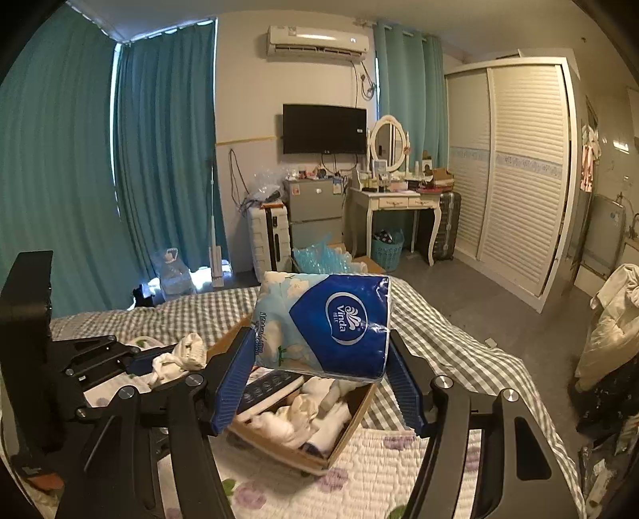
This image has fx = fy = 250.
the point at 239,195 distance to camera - 1911 mm.
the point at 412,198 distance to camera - 1866 mm.
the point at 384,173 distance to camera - 2017 mm.
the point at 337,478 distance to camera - 245 mm.
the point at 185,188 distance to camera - 1785 mm.
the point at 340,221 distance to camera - 1884 mm.
